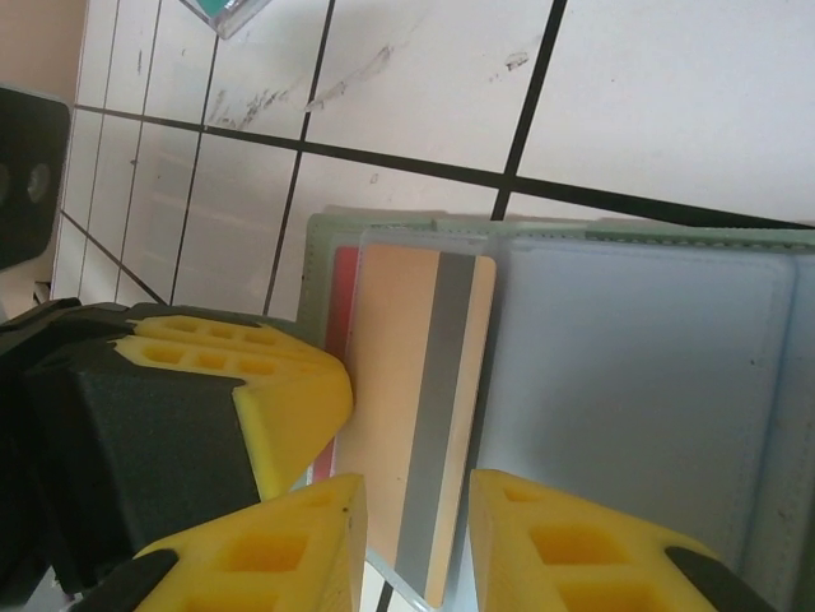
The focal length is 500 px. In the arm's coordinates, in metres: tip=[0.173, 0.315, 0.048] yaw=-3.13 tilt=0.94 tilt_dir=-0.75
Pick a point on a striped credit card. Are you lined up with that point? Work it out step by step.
Striped credit card: at (395, 370)
Spot straight below the gripper: (509, 474)
Offset right in the image ≈ -0.034 m
Offset up in the image ≈ 0.024 m
Image right, in the arm's axes = (cos(yaw), sin(yaw)) = (cos(-3.13), sin(-3.13)) = (-1.000, -0.012)
Image up, in the arm's axes = (-sin(yaw), cos(yaw)) = (0.012, -1.000)
Move = offset right · image right + offset up · image up = -0.034 · (-1.000, -0.012) + 0.024 · (0.012, -1.000) = (0.034, -0.024) m
New position = tip + move = (0.173, 0.315) + (0.034, -0.024) = (0.207, 0.291) m
Length of the move = √(0.034² + (-0.024)²) = 0.042 m
Lined up (within 0.02 m)? 0.042 ≥ 0.02, so no
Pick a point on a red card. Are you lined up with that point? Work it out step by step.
Red card: at (341, 293)
Spot straight below the gripper: (509, 474)
Offset right in the image ≈ -0.059 m
Offset up in the image ≈ 0.049 m
Image right, in the arm's axes = (cos(yaw), sin(yaw)) = (cos(-3.13), sin(-3.13)) = (-1.000, -0.012)
Image up, in the arm's axes = (-sin(yaw), cos(yaw)) = (0.012, -1.000)
Move = offset right · image right + offset up · image up = -0.059 · (-1.000, -0.012) + 0.049 · (0.012, -1.000) = (0.060, -0.048) m
New position = tip + move = (0.173, 0.315) + (0.060, -0.048) = (0.233, 0.267) m
Length of the move = √(0.060² + (-0.048)²) = 0.077 m
Lined up (within 0.02 m)? 0.077 ≥ 0.02, so no
